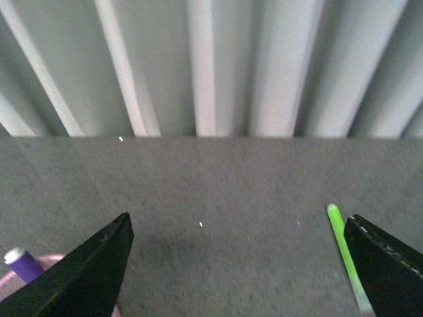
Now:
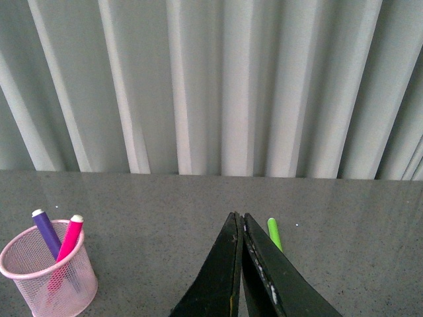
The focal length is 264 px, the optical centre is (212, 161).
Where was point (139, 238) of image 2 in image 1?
[163, 241]
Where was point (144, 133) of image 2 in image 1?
[150, 85]
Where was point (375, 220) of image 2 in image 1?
out of view
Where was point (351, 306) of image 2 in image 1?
out of view
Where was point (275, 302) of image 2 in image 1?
on the gripper
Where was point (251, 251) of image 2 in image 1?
on the gripper
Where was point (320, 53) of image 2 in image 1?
out of view
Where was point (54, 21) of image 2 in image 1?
out of view
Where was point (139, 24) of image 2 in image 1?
out of view
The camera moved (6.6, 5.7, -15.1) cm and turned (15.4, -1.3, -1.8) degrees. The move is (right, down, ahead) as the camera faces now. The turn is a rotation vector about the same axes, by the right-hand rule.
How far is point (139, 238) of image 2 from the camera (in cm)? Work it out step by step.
In image 1: (163, 241)
Lens distortion: small
Without the rotation = (163, 241) rotated by (-15.4, 1.3, 1.8) degrees = (159, 325)
Parallax in y = 325 - 238 = 87 px
Pixels from centre = 325 - 161 = 164 px
Depth = (focal length * move down - pixels from centre * move ahead) / parallax = (264 * 5.7 - 164 * (-15.1)) / 87 = (1504.8 - (-2476.4)) / 87 = 3981.2 / 87 = 45.8 cm
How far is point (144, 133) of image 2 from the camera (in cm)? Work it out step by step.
In image 1: (150, 85)
Lens distortion: small
Without the rotation = (150, 85) rotated by (-15.4, 1.3, 1.8) degrees = (160, 156)
Parallax in y = 156 - 133 = 23 px
Pixels from centre = 156 - 161 = -5 px
Depth = (focal length * move down - pixels from centre * move ahead) / parallax = (264 * 5.7 - (-5) * (-15.1)) / 23 = (1504.8 - 75.5) / 23 = 1429.3 / 23 = 62.1 cm
